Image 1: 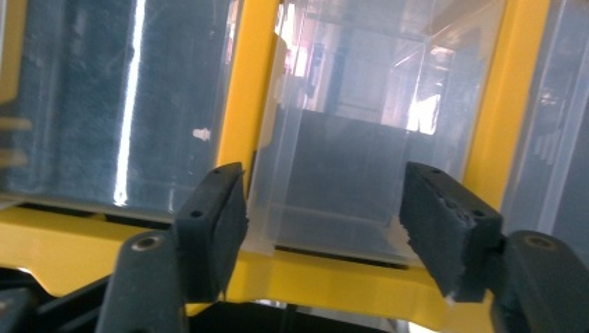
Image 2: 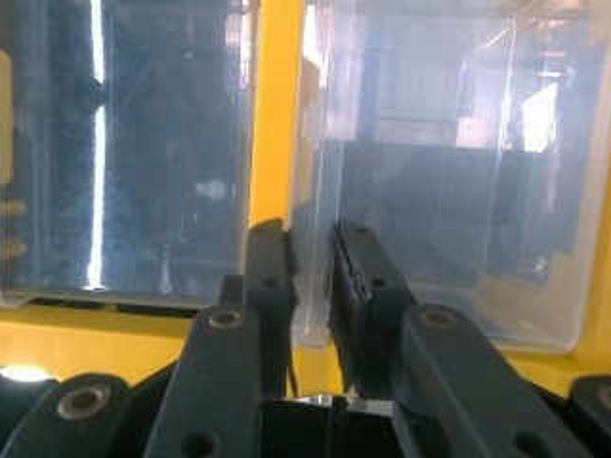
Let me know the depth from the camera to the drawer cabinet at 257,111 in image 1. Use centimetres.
10.4
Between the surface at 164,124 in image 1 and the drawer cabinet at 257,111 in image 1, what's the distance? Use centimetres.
3.5
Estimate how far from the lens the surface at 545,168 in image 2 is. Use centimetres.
10.4
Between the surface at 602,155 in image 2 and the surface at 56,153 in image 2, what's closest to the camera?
surface at 602,155 in image 2
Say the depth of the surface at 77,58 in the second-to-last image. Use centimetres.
10.7
